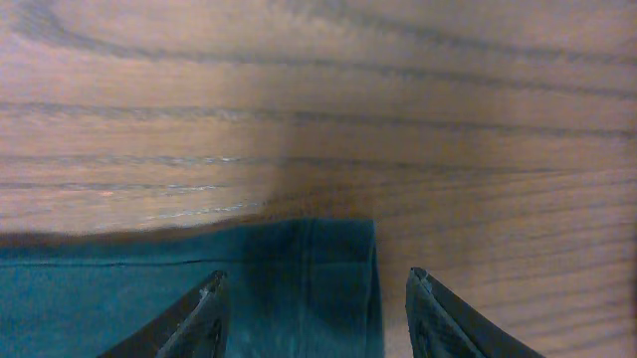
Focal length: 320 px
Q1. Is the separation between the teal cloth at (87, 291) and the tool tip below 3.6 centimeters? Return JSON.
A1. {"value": false}

